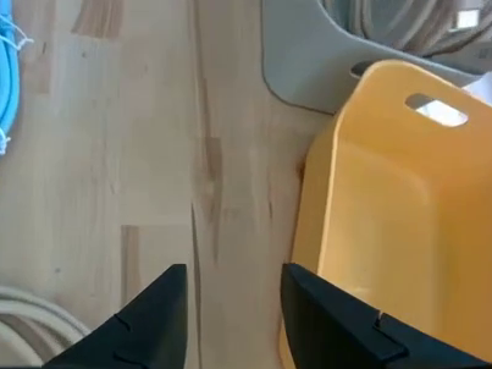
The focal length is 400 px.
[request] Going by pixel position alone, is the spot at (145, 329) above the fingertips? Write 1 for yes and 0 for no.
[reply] 0
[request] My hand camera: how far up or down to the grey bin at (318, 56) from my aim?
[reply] Up by 6.5 cm
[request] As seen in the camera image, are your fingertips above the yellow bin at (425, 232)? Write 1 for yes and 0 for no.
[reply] 0
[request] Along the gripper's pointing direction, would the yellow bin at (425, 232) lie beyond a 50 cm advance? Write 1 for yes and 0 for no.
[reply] 0
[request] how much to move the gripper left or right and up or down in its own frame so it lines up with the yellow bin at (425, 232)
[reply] Right by 15.6 cm and down by 5.9 cm
